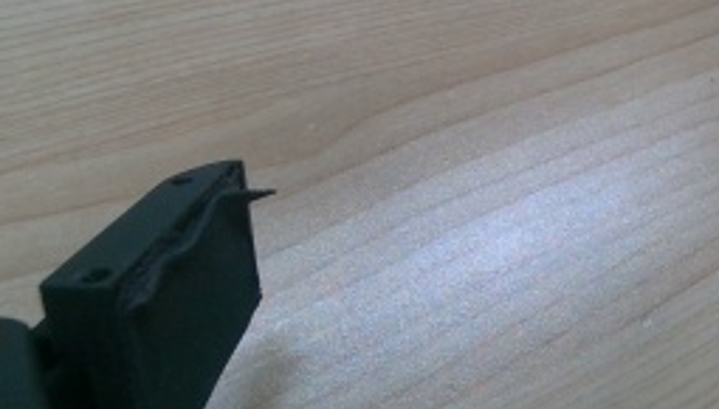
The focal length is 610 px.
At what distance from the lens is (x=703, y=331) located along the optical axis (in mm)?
136

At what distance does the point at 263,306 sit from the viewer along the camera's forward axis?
136mm

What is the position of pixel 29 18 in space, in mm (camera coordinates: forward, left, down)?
(170, 83, -48)

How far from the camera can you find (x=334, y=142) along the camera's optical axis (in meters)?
0.16

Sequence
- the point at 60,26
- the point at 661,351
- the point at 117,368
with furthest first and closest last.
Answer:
the point at 60,26
the point at 661,351
the point at 117,368

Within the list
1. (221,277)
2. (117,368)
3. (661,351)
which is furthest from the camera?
(661,351)

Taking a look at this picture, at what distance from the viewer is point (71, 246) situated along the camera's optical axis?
14.1cm

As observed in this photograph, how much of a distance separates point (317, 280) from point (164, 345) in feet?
0.20

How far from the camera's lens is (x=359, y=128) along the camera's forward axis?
15.9cm

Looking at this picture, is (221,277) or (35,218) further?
(35,218)

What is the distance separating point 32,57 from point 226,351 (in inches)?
4.19

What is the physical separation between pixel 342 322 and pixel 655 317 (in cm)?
7.4

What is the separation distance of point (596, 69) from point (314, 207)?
9.4 centimetres

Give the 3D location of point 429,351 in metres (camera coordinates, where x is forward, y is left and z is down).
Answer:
(0.132, -0.016, 0.032)

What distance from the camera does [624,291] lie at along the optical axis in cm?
14.0

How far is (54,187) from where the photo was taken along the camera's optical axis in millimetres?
148

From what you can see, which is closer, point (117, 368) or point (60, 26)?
point (117, 368)

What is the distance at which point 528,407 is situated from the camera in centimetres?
12.7

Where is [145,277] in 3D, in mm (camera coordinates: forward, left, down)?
(76, 25, 9)

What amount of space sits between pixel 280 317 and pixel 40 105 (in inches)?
3.09

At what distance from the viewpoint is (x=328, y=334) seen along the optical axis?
0.13 metres

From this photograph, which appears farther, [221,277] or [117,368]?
[221,277]

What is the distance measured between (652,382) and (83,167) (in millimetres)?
138
